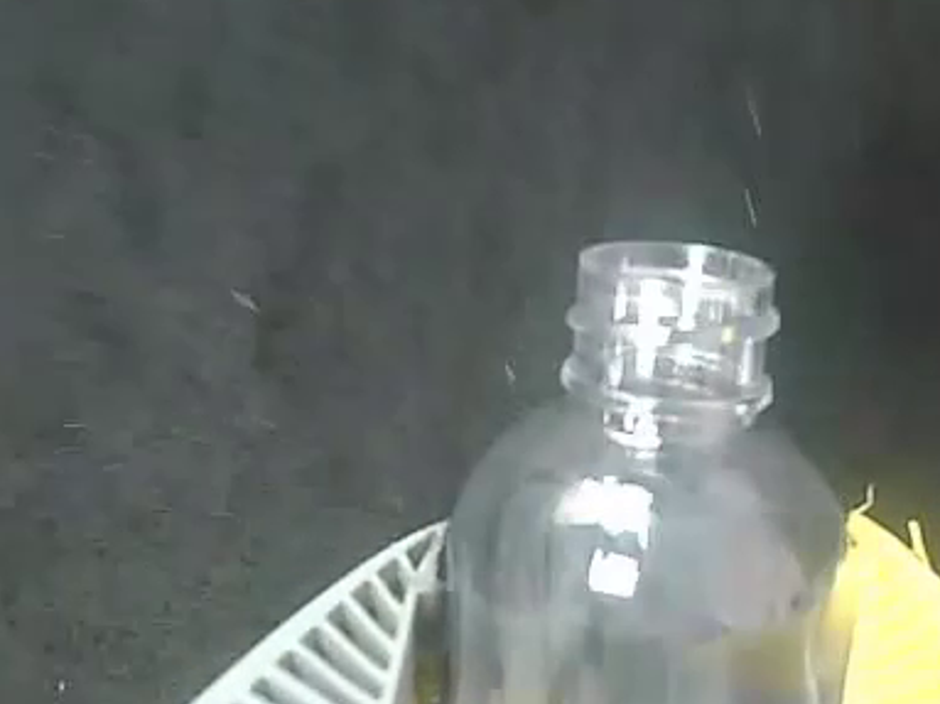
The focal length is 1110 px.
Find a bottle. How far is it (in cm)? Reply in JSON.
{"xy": [646, 548], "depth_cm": 10.2}
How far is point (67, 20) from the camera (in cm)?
18.0
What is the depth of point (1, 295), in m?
0.19
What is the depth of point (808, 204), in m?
0.18
